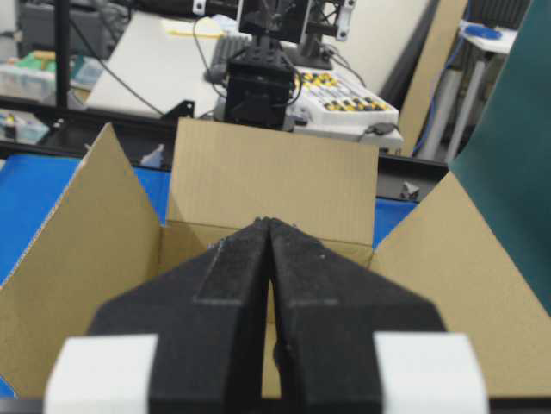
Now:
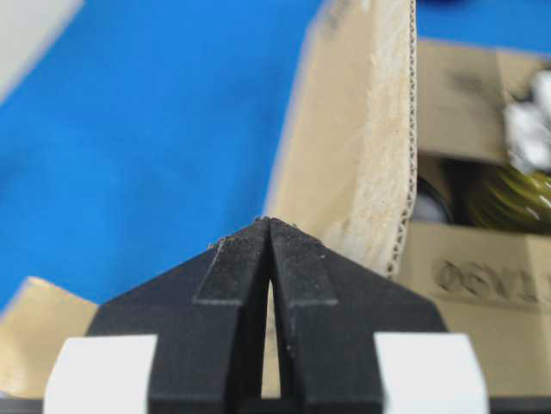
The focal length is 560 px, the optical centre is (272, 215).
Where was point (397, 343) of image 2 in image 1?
on the gripper
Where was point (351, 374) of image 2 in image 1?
on the gripper
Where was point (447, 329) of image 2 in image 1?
on the gripper
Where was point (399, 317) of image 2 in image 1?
on the gripper
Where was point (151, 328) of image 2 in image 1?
on the gripper
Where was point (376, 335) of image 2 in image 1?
on the gripper
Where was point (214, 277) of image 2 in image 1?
on the gripper
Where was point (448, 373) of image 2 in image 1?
on the gripper
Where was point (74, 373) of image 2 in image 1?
on the gripper
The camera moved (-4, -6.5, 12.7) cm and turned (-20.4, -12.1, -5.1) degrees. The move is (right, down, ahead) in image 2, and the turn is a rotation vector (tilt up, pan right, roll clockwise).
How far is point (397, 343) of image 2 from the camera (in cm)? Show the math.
In image 1: it moves with the camera, so can't triangulate
Depth ≈ 8.2 cm
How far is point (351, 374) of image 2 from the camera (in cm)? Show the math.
In image 1: it moves with the camera, so can't triangulate
Depth ≈ 7.9 cm
